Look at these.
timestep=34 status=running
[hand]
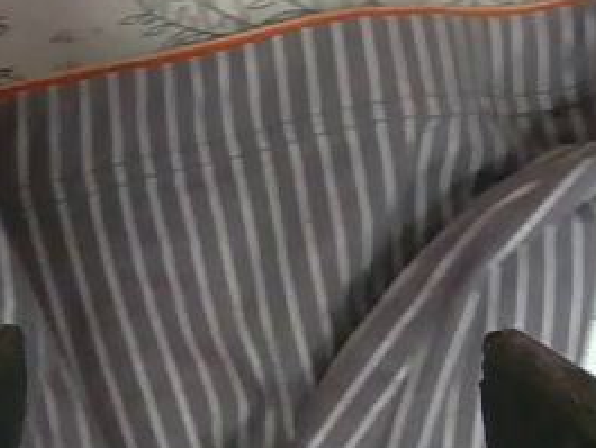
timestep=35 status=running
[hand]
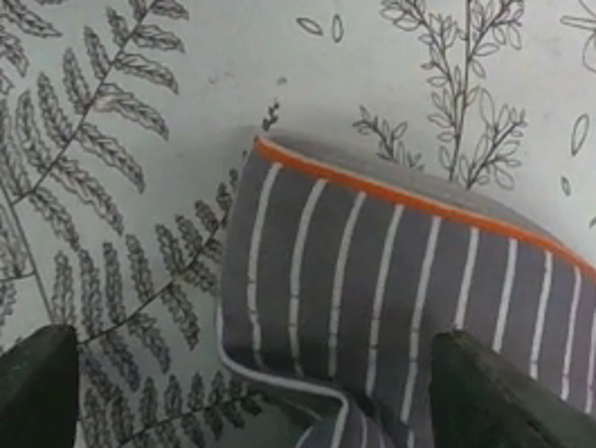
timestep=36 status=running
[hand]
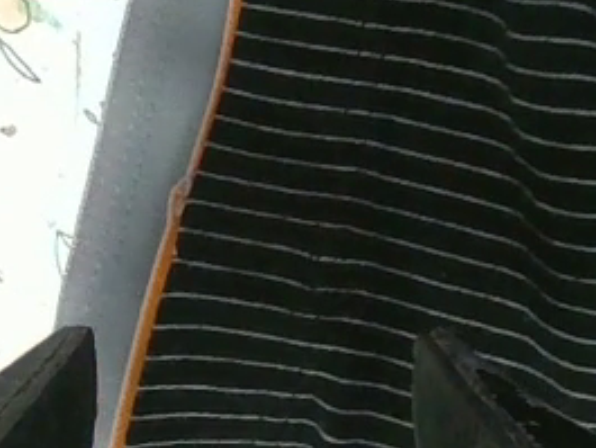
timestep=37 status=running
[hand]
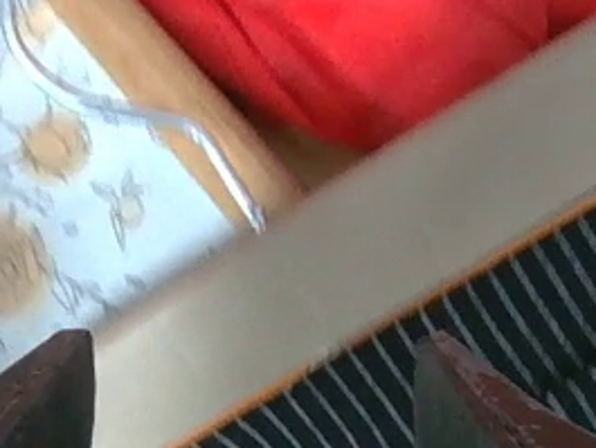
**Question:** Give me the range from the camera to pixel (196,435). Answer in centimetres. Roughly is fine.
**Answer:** 19cm

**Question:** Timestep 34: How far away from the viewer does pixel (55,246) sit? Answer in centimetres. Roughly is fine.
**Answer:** 21cm

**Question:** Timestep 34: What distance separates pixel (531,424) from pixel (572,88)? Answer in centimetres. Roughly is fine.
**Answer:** 13cm

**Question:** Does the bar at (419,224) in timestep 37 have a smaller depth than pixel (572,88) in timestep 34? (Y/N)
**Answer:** Y

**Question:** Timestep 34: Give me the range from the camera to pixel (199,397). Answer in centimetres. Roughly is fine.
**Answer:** 21cm

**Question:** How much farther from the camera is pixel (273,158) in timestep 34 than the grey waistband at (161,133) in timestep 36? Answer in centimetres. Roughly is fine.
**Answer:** 4cm

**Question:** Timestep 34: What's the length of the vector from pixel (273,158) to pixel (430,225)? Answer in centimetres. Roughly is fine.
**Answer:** 4cm

